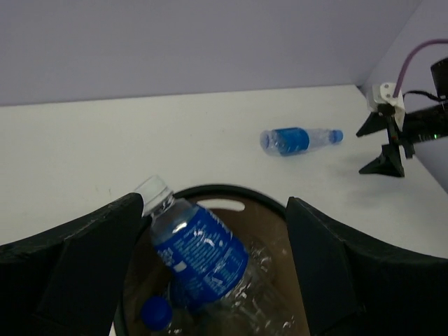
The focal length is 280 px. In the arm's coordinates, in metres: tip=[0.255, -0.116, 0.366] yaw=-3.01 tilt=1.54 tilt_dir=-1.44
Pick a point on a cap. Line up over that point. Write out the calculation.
Cap: at (152, 189)
Going straight down, the gripper lands at: (194, 260)
Offset right in the image ≈ -0.041 m
Offset up in the image ≈ 0.052 m
Image right, in the arm's axes = (cos(yaw), sin(yaw)) = (cos(-3.01), sin(-3.01)) = (-0.991, -0.131)
Image up, in the arm's axes = (-sin(yaw), cos(yaw)) = (0.131, -0.991)
Move = offset right · image right + offset up · image up = -0.041 · (-0.991, -0.131) + 0.052 · (0.131, -0.991) = (0.047, -0.046) m
Goal = tip + move = (0.255, -0.116) + (0.047, -0.046) = (0.302, -0.162) m
Distance to move = √(0.047² + (-0.046)²) = 0.066 m
Lined up before the move (within 0.02 m)? 0.066 ≥ 0.02, so no
